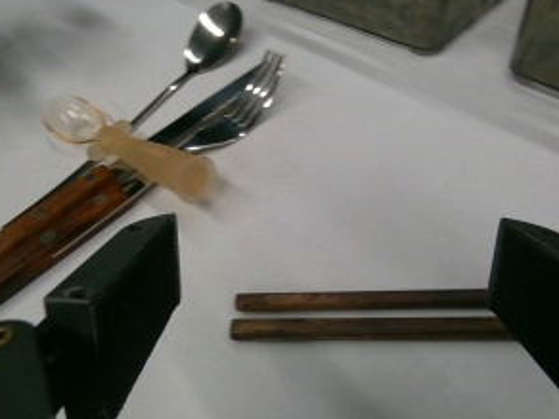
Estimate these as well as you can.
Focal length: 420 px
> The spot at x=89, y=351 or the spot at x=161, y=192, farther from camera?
spot at x=161, y=192
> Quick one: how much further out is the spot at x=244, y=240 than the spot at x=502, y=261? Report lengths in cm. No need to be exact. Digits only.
8
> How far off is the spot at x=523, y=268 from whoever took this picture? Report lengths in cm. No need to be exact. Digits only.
8
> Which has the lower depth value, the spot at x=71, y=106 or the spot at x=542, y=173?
spot at x=542, y=173
